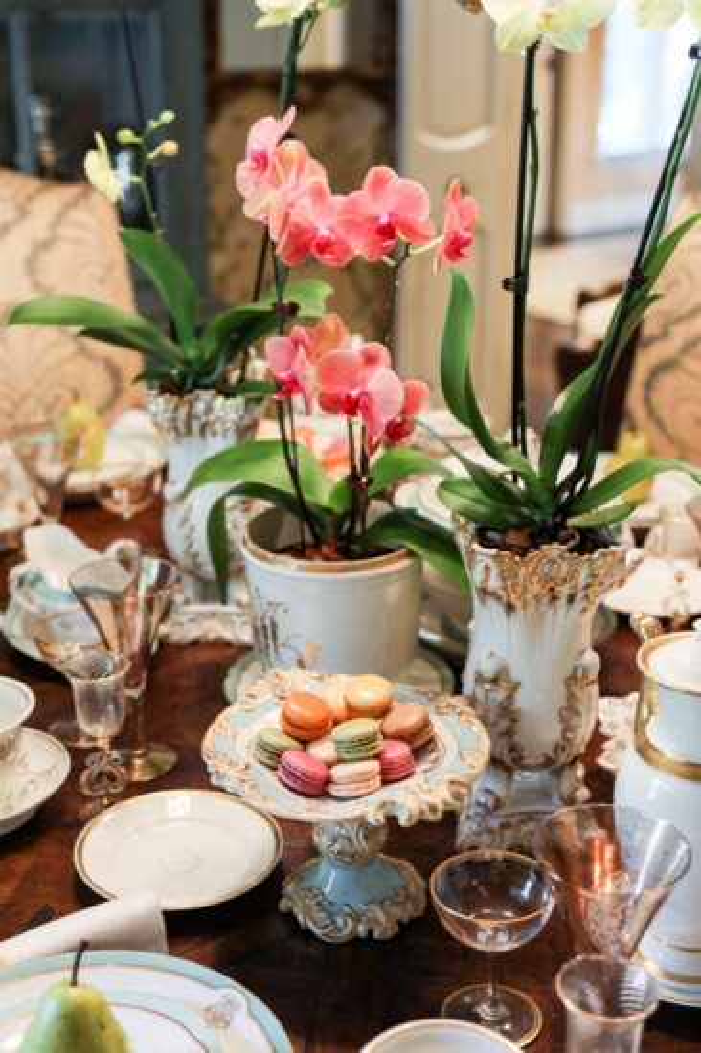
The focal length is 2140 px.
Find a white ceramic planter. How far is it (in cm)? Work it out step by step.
Location: (533, 680)
Endpoints: (518, 845), (548, 546)
Apparent size = √((548 − 518)² + (845 − 546)²) = 301 px
Real size ≈ 24.2 cm
Distance from the camera = focal length × real size ÷ apparent size = 2140 × 24.2 ÷ 301 = 172.1 cm
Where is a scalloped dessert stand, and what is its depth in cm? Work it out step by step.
Location: (355, 822)
Endpoints: (240, 697), (424, 908)
Apparent size = √((424 − 240)² + (908 − 697)²) = 280 px
Real size ≈ 21.5 cm
Distance from the camera = focal length × real size ÷ apparent size = 2140 × 21.5 ÷ 280 = 164.3 cm
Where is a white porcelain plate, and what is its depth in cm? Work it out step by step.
Location: (179, 849)
Endpoints: (75, 852), (282, 845)
Apparent size = √((282 − 75)² + (852 − 845)²) = 207 px
Real size ≈ 16.7 cm
Distance from the camera = focal length × real size ÷ apparent size = 2140 × 16.7 ÷ 207 = 172.6 cm
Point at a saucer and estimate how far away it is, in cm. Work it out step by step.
Location: (414, 674)
Endpoints: (225, 678), (452, 672)
Apparent size = √((452 − 225)² + (678 − 672)²) = 227 px
Real size ≈ 21.1 cm
Distance from the camera = focal length × real size ÷ apparent size = 2140 × 21.1 ÷ 227 = 198.9 cm
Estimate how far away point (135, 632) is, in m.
1.856
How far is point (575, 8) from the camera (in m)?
1.548
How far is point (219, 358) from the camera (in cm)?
209.0
